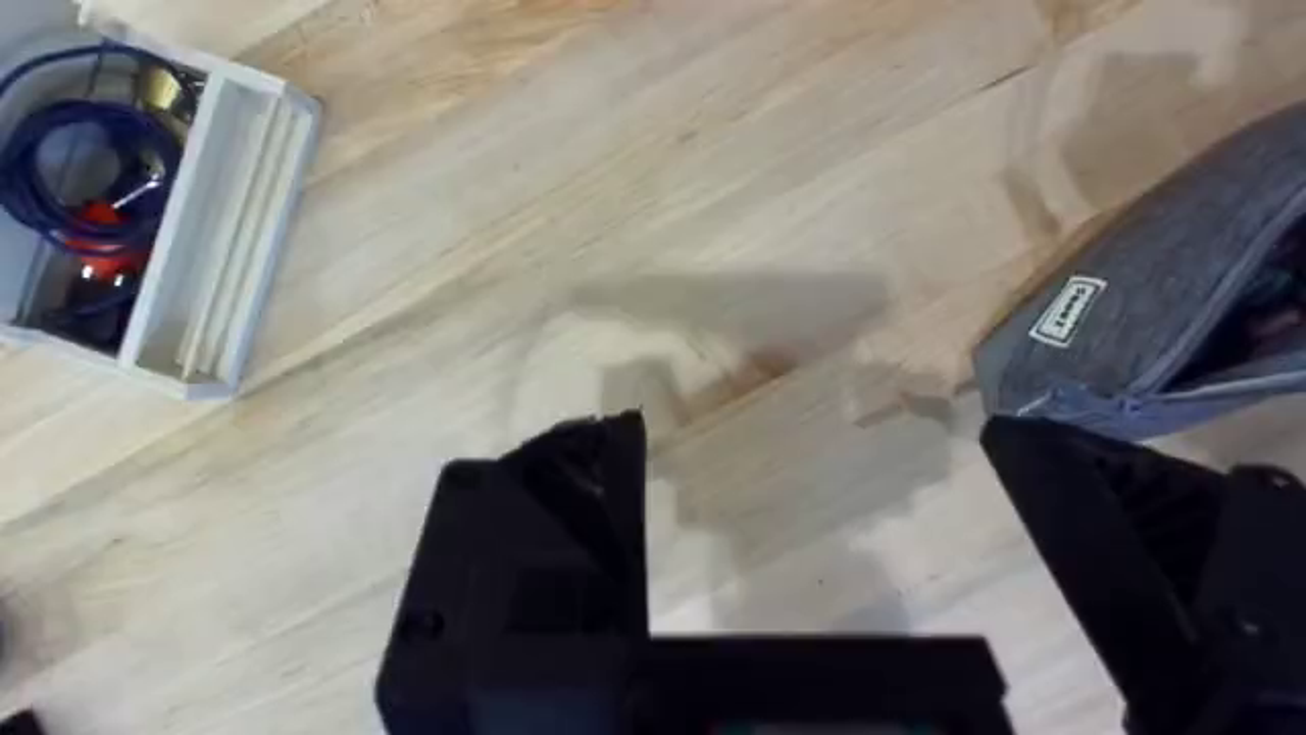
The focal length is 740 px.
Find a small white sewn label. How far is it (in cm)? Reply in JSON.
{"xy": [1058, 323], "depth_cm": 36.7}
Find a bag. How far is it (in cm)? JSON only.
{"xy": [1153, 339], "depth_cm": 32.1}
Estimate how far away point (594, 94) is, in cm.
42.8
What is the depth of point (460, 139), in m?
0.434
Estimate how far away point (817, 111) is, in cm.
41.8
